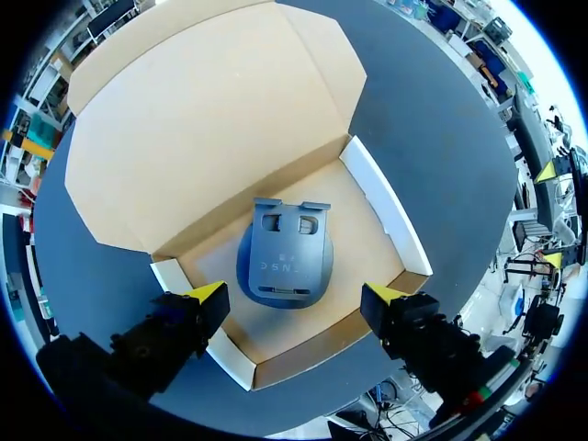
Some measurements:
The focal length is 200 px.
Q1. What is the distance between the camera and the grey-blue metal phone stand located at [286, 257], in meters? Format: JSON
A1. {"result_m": 0.143}

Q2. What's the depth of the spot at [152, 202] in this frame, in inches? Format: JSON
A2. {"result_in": 4.1}

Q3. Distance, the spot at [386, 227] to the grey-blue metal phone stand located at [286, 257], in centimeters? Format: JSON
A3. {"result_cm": 9.9}

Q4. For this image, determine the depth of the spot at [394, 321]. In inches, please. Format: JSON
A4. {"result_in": 2.5}

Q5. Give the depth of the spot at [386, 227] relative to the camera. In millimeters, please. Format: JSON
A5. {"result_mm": 170}

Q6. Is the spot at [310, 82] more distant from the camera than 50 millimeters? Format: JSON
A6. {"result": true}

